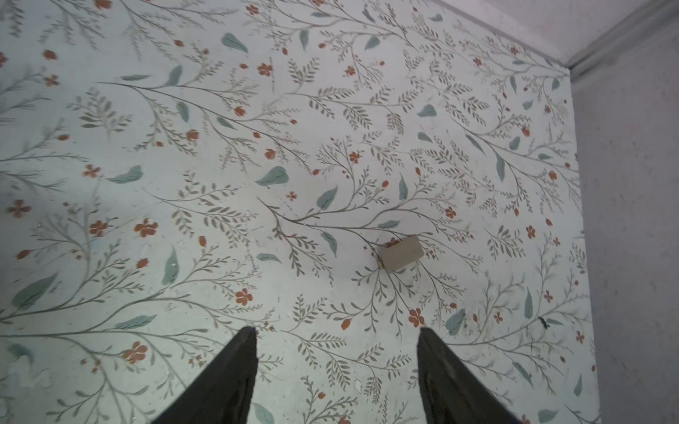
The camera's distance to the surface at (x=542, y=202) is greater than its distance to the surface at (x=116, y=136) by 4.6 inches.
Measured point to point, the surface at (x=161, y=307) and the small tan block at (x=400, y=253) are 9.1 inches apart.
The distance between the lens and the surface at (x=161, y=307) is 8.0 inches.
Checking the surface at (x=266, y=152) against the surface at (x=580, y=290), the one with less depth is the surface at (x=266, y=152).
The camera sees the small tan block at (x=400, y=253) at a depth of 10.4 inches.
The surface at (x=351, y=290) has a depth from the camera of 9.7 inches.
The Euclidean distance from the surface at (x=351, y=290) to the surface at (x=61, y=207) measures 10.5 inches.
